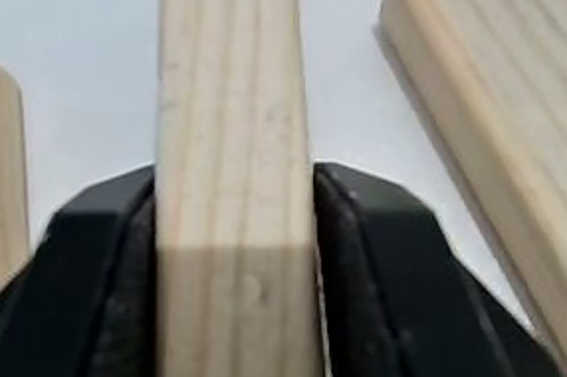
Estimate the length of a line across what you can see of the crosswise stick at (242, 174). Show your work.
True span ≈ 2.2 cm
Edge pixels: (157, 180), (309, 170)
Apparent span = sqrt((309 - 157)^2 + (180 - 170)^2) = 152 px
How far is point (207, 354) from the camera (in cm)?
7.6
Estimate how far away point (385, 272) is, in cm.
6.6
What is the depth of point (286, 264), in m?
0.081
